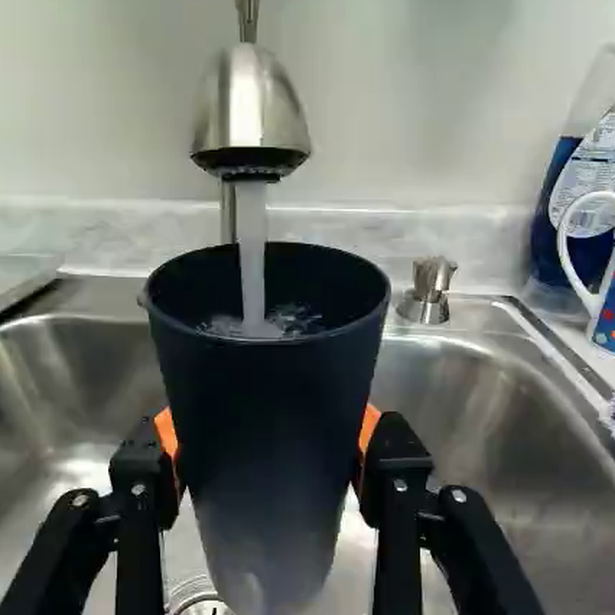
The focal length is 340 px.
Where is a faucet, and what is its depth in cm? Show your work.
Pixel: (250, 126)
Endpoints: (195, 122), (294, 90)
Size in pixels = √((294 - 195)² + (122 - 90)²) = 104 px
Physical size ≈ 4.1 cm
Depth = focal length · physical size / size in pixels = 340 · 4.1 / 104 = 13.4 cm
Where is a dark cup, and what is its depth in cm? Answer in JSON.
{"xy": [267, 410], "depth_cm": 8.7}
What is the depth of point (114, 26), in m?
0.36
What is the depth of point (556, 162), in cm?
33.6
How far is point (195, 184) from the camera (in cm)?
43.6
